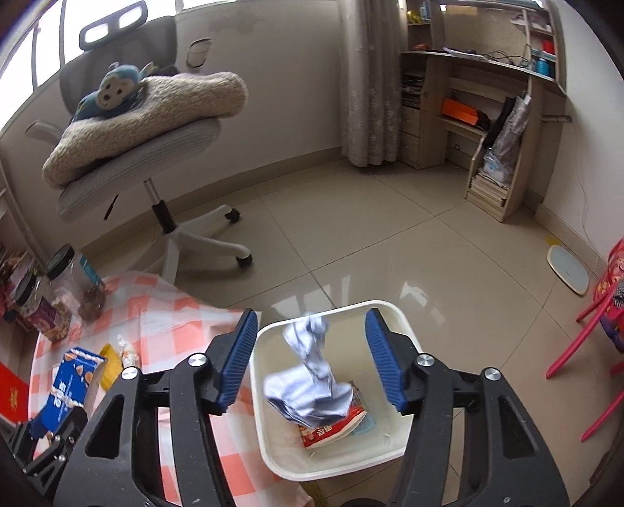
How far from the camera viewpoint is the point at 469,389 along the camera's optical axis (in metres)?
0.06

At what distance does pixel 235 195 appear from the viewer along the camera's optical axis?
1226mm

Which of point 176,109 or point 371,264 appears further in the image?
point 371,264

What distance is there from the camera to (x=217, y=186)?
1206mm

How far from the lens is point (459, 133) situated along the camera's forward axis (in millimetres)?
1053

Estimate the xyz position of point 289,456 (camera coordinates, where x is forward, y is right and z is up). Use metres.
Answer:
(0.258, -0.032, -0.293)

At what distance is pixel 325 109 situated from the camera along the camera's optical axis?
1200mm

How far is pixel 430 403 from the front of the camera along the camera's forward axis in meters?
0.06

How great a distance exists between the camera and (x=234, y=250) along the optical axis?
753 mm

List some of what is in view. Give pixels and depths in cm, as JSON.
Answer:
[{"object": "white plastic bin", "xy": [273, 460], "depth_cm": 19.8}]

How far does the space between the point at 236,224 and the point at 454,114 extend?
130.1 cm

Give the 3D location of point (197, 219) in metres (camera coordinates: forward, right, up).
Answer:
(0.862, -0.449, 0.139)

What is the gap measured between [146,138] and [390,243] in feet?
2.66

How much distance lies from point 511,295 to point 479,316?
0.581 feet

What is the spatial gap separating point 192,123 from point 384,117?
3.332 ft

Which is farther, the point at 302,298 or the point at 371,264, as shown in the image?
the point at 371,264

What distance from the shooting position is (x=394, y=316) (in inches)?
12.96

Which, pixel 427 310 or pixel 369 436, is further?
pixel 427 310
